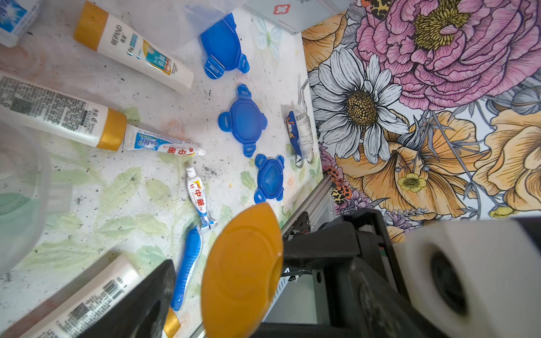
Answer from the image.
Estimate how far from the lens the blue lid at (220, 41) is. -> Around 31.8cm
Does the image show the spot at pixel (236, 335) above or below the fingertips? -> Below
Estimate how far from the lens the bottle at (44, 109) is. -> Around 16.3cm
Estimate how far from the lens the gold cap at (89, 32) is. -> Around 18.7cm
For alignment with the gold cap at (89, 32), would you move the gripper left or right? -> Left
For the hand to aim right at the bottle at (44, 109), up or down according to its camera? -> Up
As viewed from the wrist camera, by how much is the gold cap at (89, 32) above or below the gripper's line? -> Up by 11.2cm
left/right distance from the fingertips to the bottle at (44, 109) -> Left by 19.0cm
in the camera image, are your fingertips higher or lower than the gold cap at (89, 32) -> Lower
